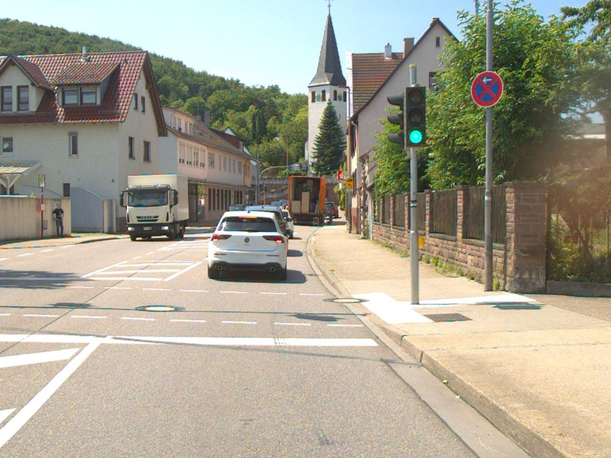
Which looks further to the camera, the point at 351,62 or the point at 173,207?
the point at 351,62

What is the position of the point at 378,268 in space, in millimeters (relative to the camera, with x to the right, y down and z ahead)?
(1776, 910, 19711)

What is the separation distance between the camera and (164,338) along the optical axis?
9.37 m

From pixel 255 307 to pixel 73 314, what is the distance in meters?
2.88

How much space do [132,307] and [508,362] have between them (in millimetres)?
6329

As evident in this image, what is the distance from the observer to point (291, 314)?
11.6m

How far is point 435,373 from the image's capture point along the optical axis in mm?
7729

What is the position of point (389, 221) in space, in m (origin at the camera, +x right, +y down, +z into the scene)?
(3.14, -0.26, 30.32)

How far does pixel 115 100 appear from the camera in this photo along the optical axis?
51.0 metres

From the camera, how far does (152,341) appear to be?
896cm

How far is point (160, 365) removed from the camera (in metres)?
7.85

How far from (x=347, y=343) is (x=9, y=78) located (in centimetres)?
4733

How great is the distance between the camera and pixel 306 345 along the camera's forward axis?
8.95 meters

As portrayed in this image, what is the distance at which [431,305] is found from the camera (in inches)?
491

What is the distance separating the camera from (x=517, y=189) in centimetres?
1360

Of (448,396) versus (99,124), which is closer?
(448,396)

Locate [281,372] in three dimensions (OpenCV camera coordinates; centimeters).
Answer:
(-22, 129, 760)

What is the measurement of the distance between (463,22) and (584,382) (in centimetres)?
1055

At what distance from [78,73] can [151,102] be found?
21.1 ft

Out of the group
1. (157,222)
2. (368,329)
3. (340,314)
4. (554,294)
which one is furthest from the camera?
(157,222)

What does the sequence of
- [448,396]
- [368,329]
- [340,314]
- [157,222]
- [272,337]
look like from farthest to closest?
1. [157,222]
2. [340,314]
3. [368,329]
4. [272,337]
5. [448,396]

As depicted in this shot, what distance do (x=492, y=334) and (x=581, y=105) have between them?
25.0 ft

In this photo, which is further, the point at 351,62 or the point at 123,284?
the point at 351,62
